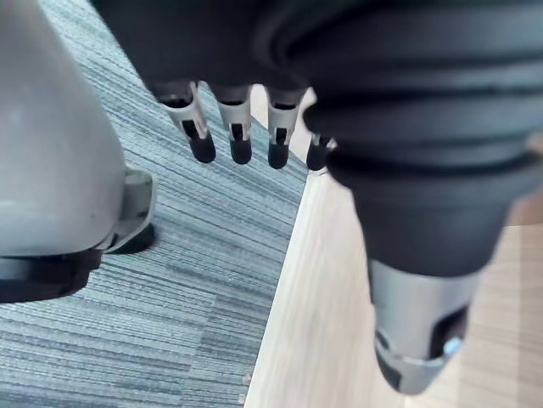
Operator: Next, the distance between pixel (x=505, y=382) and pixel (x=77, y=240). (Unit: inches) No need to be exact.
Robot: 25
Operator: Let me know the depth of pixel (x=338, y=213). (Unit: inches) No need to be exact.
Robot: 21
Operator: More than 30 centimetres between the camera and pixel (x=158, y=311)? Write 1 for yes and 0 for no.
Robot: 1
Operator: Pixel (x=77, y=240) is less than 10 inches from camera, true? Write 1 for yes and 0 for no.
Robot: 1
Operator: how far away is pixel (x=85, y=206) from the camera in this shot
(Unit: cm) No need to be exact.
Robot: 13
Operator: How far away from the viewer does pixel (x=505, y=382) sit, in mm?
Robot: 428
